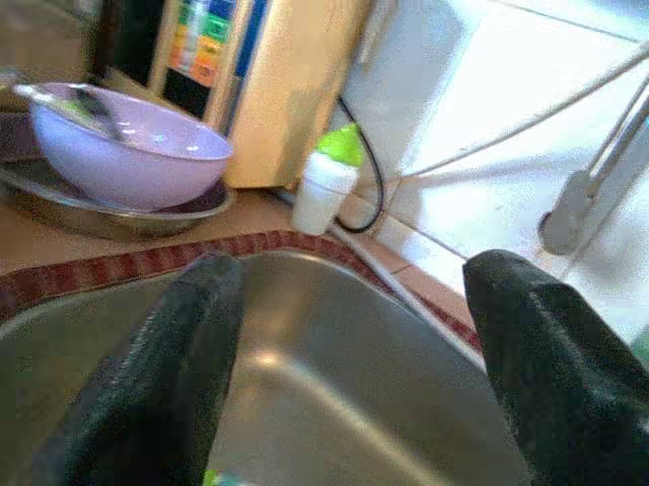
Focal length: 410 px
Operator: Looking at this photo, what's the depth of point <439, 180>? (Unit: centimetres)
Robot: 43.9 cm.
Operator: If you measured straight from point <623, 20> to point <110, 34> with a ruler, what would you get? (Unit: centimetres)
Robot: 49.1 cm.
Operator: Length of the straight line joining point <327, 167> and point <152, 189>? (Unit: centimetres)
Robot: 16.2 cm.
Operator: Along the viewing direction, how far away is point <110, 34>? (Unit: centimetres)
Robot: 43.0 cm.
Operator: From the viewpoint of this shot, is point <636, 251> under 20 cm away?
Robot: No.
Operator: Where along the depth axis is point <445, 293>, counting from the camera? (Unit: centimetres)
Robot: 42.8 cm.
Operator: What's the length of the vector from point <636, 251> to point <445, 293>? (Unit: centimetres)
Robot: 17.0 cm.
